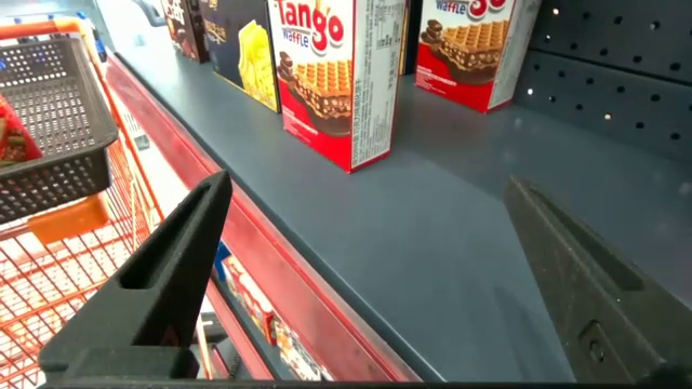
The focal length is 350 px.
| the surface at [562, 262]-to-surface at [539, 305] depth gap (centimetres) | 10.6 |
| the surface at [545, 270] distance from the surface at [562, 262] (centimetres) | 1.0 |
| deeper object, the surface at [168, 230] vs the surface at [149, 318] | surface at [168, 230] |
| distance camera to the surface at [545, 270] (centimetres) | 10.1 |
| 3D dist the surface at [539, 305] to the surface at [74, 352] (centimetres) | 21.1 |
| the surface at [149, 318]–the surface at [177, 318] distance (centimetres) | 1.3 |
| measured depth of the surface at [177, 318] (centimetres) | 8.2 |
| depth reading for the surface at [74, 352] (centimetres) | 6.2 |
